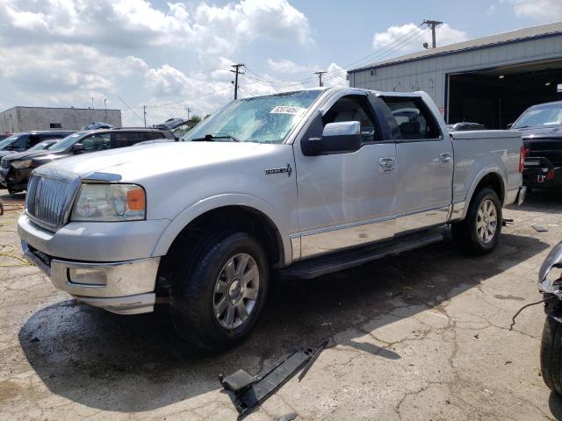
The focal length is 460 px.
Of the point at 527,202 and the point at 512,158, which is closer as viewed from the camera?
the point at 512,158

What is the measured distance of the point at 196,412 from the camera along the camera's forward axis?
8.41 ft

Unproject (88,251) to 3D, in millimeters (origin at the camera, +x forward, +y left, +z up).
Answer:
(2668, 1128, -239)

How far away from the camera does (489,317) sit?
12.4ft

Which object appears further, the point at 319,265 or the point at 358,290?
the point at 358,290

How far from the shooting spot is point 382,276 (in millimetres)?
4887

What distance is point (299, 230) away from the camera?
355 centimetres

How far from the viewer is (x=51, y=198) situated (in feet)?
10.3

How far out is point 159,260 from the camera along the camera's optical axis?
2.79m

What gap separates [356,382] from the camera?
2.84 metres

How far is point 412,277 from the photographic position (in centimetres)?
487

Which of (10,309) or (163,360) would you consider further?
(10,309)

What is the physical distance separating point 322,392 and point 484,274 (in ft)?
9.69

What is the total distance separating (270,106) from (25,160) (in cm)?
926

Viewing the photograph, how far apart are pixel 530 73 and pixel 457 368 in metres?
23.4

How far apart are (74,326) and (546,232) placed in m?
6.49

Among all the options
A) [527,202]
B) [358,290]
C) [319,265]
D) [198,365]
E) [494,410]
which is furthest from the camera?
[527,202]

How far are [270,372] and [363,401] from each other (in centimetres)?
63

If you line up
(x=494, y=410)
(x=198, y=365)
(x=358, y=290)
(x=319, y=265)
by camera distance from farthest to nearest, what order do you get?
1. (x=358, y=290)
2. (x=319, y=265)
3. (x=198, y=365)
4. (x=494, y=410)

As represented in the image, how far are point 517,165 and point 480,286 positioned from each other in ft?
7.43

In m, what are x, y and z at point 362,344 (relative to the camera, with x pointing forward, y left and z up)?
(3.35, -0.60, -0.98)

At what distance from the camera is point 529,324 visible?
3.64m

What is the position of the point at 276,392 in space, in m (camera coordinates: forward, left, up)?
(2.76, 0.03, -1.10)
